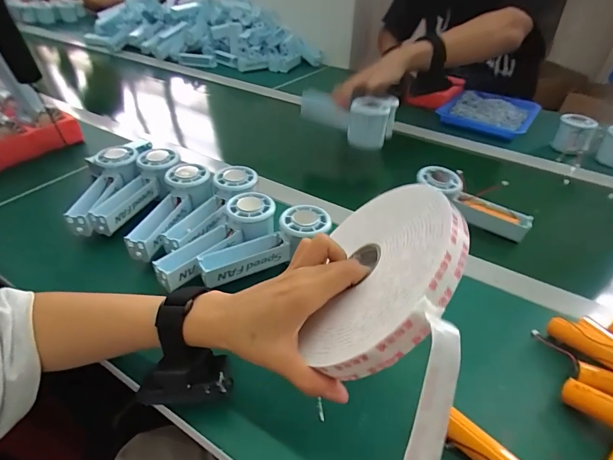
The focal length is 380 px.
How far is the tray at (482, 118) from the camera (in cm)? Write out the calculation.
Opposite edges: (441, 106), (532, 123)
True span ≈ 20.3 cm
Span in pixels = sqrt((532 - 441)^2 + (123 - 106)^2) = 93 px
Distance from the camera = focal length * true span / span in pixels = 380 * 20.3 / 93 = 82.9 cm
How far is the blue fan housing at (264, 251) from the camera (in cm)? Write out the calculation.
Opposite edges: (203, 282), (327, 213)
True span ≈ 15.7 cm
Span in pixels = sqrt((327 - 203)^2 + (282 - 213)^2) = 142 px
Distance from the camera = focal length * true span / span in pixels = 380 * 15.7 / 142 = 42.0 cm
